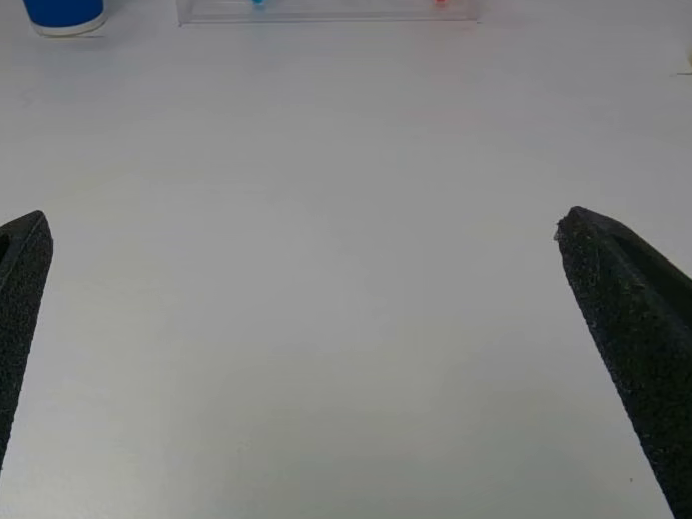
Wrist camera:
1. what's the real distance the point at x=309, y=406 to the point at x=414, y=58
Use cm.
About 30.3 cm, straight-line.
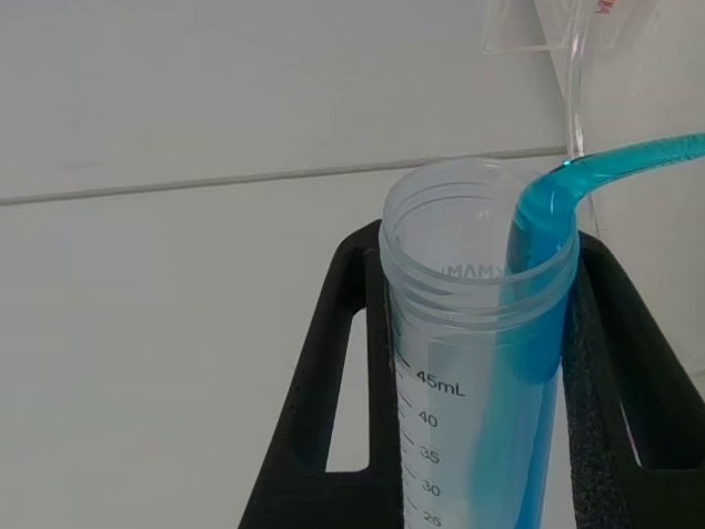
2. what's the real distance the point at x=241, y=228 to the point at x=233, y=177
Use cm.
About 3.3 cm, straight-line.
